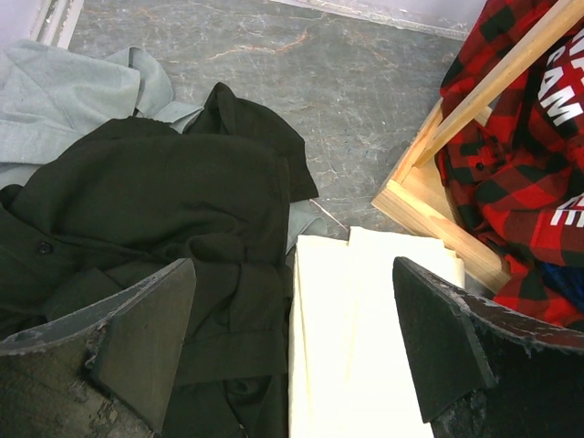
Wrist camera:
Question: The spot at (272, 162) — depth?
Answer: Maybe 416 mm.

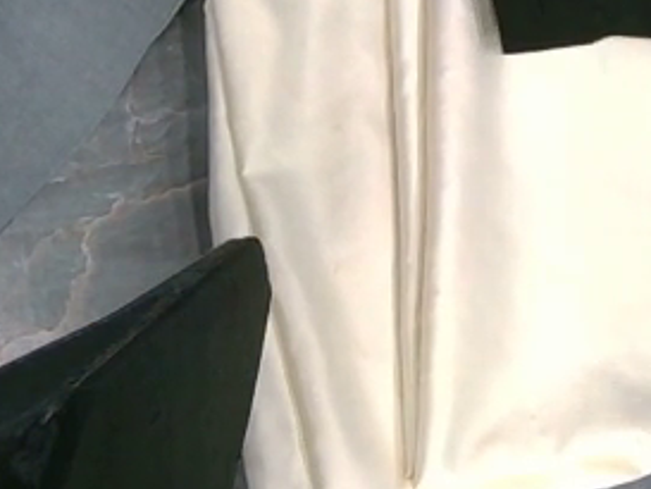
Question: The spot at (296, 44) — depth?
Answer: Maybe 345 mm.

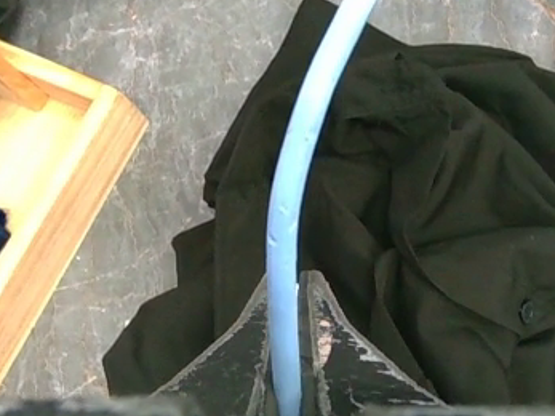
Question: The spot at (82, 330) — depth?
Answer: Maybe 463 mm.

